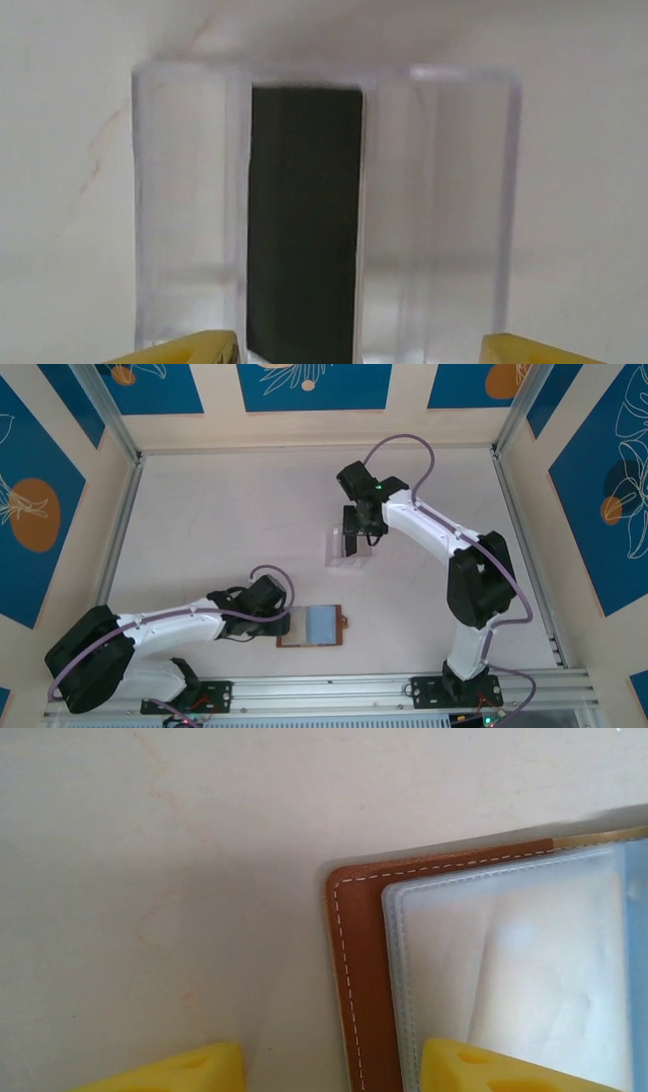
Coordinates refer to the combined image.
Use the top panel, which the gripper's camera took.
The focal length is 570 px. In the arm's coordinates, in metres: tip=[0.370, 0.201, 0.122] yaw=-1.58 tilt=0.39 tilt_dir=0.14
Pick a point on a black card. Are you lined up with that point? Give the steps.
Black card: pixel (306, 228)
Going straight down, the gripper lands at: (377, 228)
Error right in the image ≈ -0.020 m
Error up in the image ≈ 0.007 m
Image right, in the arm's axes = (cos(yaw), sin(yaw)) = (cos(-1.58), sin(-1.58)) = (-0.009, -1.000)
Image up, in the arm's axes = (-sin(yaw), cos(yaw)) = (1.000, -0.009)
Move = error right × image right + error up × image up = -0.020 × (-0.009, -1.000) + 0.007 × (1.000, -0.009) = (0.007, 0.020) m
Target = tip + move = (0.370, 0.201) + (0.007, 0.020) = (0.377, 0.221) m
Length of the move = √(0.007² + 0.020²) = 0.021 m
Lined up (within 0.02 m)? 0.021 ≥ 0.02, so no
